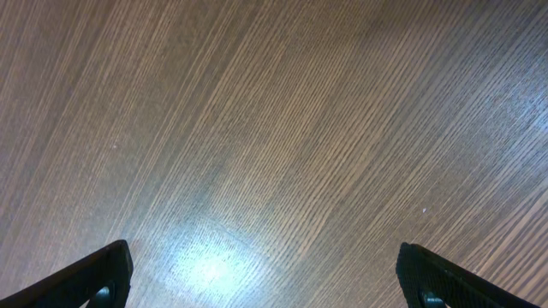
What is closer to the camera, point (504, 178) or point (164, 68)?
point (504, 178)

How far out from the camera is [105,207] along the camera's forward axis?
0.276m

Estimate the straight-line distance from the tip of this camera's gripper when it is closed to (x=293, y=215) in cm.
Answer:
14.8

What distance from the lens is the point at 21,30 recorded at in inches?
10.51

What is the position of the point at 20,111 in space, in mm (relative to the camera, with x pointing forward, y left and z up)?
(279, 255, 42)

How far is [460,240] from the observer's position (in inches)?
8.60

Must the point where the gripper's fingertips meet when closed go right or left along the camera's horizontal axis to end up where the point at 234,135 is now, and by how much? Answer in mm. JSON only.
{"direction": "left", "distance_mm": 32}

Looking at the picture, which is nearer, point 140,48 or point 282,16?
point 282,16

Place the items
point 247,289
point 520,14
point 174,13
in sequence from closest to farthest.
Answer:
1. point 520,14
2. point 174,13
3. point 247,289

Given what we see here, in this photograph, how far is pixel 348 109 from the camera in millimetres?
221

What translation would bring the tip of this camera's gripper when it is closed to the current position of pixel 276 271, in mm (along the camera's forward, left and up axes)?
(156, -4, -73)

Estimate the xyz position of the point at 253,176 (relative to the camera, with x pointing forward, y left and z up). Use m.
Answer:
(0.243, 0.016, -0.021)

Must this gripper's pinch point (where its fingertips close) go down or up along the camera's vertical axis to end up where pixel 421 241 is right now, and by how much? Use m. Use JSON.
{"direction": "down", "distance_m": 0.037}

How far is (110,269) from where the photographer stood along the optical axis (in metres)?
0.081

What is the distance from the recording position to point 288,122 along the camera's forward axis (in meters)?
0.231

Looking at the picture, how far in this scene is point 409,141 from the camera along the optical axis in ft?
0.708

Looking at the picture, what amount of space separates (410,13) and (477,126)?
0.321 ft

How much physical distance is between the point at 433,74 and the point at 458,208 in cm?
10.6

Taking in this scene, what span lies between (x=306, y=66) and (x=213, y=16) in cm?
8.9

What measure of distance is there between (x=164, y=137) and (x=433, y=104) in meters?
0.226

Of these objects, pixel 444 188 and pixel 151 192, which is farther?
pixel 151 192

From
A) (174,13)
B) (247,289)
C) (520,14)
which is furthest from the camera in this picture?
(247,289)

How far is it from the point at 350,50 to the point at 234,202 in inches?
6.28

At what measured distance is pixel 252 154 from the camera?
0.789 ft

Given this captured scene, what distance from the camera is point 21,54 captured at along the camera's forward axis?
27.0cm

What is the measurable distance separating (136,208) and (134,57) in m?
0.142

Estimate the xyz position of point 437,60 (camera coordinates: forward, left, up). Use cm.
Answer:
(20.5, -12.4, 6.9)
